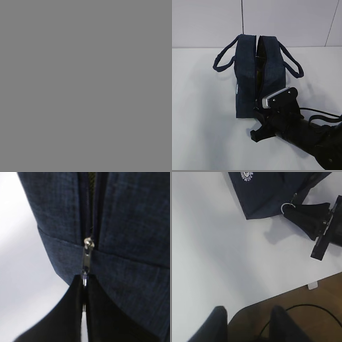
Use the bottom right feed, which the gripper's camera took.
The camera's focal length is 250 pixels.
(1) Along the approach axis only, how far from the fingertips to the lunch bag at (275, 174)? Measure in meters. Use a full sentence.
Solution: The remaining forward travel before the fingers are even with the lunch bag at (275, 174) is 0.32 meters.
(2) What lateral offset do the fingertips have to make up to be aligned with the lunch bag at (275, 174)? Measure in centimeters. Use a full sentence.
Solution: The sideways correction needed to align the end effector with the lunch bag at (275, 174) is 5 centimeters right.
